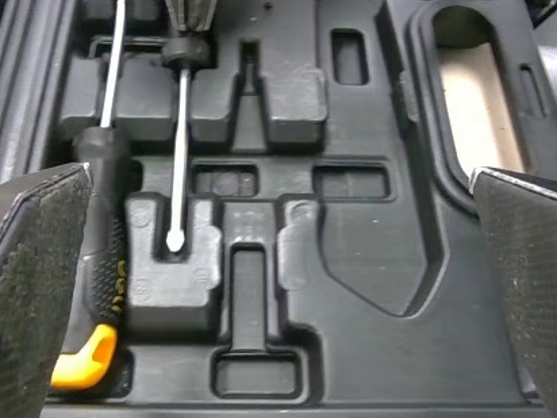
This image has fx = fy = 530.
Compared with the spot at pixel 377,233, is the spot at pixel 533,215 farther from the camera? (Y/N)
N

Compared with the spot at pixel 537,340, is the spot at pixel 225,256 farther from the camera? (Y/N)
Y

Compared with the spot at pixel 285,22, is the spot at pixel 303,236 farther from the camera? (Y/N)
N

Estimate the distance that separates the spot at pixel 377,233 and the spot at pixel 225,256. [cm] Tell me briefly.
I get 5.2 cm.

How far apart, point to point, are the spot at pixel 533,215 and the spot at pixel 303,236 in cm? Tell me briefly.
Straight line: 9.9 cm.

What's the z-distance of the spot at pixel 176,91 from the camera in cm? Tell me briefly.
The camera is 19.3 cm from the spot at pixel 176,91.

